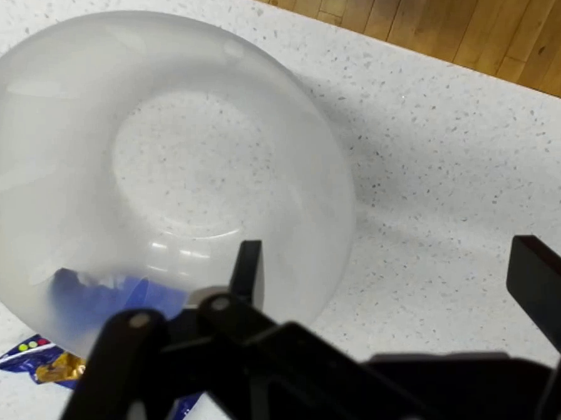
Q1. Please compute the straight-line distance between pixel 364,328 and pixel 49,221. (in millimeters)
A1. 244 millimeters

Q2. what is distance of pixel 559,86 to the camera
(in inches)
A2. 44.9 inches

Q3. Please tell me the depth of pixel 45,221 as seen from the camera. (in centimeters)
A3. 27.4 centimeters

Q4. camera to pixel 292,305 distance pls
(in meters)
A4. 0.299 meters

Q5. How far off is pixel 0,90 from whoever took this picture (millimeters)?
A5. 227 millimeters

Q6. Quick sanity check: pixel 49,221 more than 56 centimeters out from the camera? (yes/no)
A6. No

